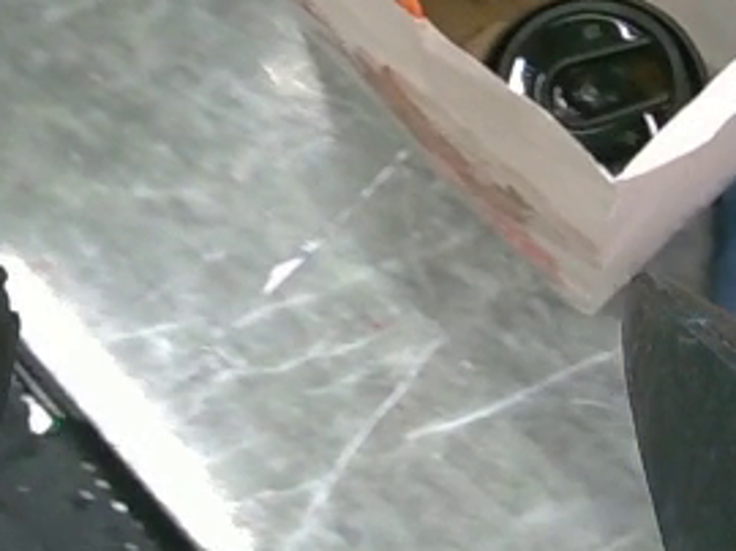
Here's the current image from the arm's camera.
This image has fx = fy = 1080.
Question: Give the depth of point column 538, row 306 relative to the camera. Give it in millimeters.
Answer: 507

Question: Who is nearer to the camera, point column 181, row 426 or point column 492, row 184?
Answer: point column 492, row 184

Question: Estimate how far point column 323, row 410 lies from point column 492, row 184 in the physical scene. Give it in millimeters.
Answer: 179

Question: Point column 323, row 410 vs point column 451, row 124: is the first one nearer the camera? True or false?
Answer: False.

